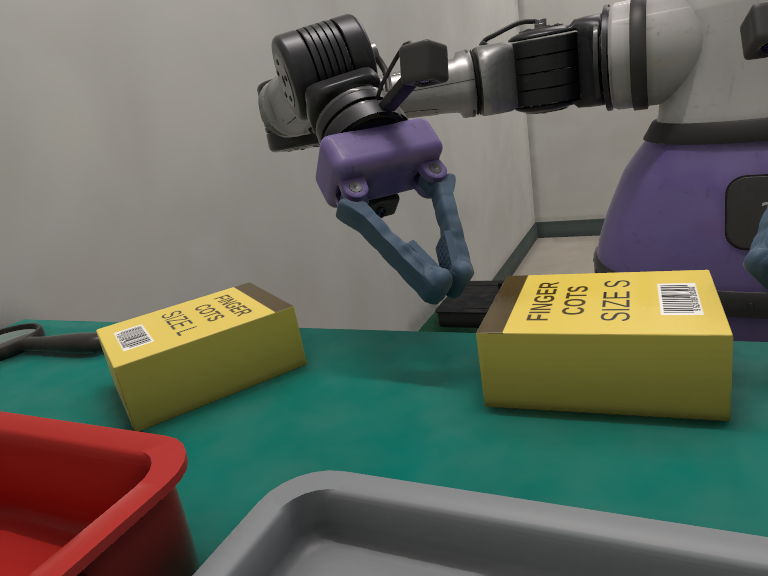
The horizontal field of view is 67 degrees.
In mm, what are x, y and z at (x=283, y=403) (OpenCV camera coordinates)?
(-69, 80, 399)

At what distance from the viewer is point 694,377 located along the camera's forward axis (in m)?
0.300

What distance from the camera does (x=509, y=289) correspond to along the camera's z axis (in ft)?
1.297

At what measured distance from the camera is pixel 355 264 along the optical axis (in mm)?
1517

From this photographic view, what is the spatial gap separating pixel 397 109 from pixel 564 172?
320.3 cm

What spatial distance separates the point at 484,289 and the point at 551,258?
1.408 m

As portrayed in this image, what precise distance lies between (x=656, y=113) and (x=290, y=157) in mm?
2557

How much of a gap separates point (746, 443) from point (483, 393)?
0.136 meters

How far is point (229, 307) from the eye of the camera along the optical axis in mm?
458

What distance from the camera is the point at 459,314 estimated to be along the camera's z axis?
175.6 cm

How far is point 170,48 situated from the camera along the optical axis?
0.956 m

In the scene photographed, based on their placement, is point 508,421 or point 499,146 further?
point 499,146

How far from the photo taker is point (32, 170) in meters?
0.747

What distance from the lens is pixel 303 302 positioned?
130.0 cm

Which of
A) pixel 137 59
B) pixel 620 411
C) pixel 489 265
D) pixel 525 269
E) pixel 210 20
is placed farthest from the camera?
pixel 525 269

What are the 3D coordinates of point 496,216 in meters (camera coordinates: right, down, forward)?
(0.538, -0.342, 2.767)

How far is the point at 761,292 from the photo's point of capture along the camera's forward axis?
63.2 cm

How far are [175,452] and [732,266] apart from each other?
62.3cm

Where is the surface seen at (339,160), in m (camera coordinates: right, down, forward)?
(-0.030, -0.086, 0.390)

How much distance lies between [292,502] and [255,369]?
190mm

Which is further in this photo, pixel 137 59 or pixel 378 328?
pixel 378 328

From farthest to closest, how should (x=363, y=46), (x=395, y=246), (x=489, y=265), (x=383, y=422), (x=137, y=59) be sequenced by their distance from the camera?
(x=489, y=265), (x=137, y=59), (x=363, y=46), (x=395, y=246), (x=383, y=422)
